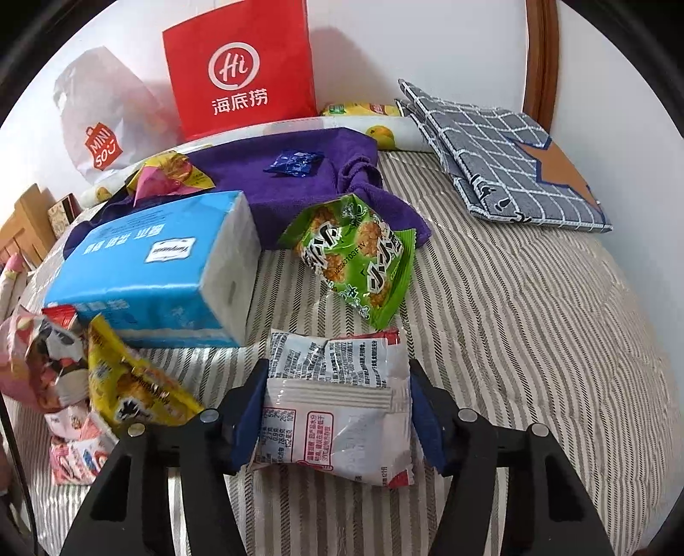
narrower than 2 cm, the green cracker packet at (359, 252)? no
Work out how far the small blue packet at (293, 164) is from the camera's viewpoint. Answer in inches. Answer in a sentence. The small blue packet at (293, 164) sits 10 in from the camera.
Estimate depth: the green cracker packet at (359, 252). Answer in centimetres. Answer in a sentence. The camera is separated from the green cracker packet at (359, 252) by 14 cm.
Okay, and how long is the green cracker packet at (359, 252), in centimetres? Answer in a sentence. The estimated length of the green cracker packet at (359, 252) is 7 cm.
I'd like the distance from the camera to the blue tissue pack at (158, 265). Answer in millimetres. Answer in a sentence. Seen from the camera, the blue tissue pack at (158, 265) lies at a depth of 101 mm.
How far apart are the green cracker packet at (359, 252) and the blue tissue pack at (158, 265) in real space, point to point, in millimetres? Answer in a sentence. Measured in 3D, the distance from the green cracker packet at (359, 252) to the blue tissue pack at (158, 265) is 101 mm.
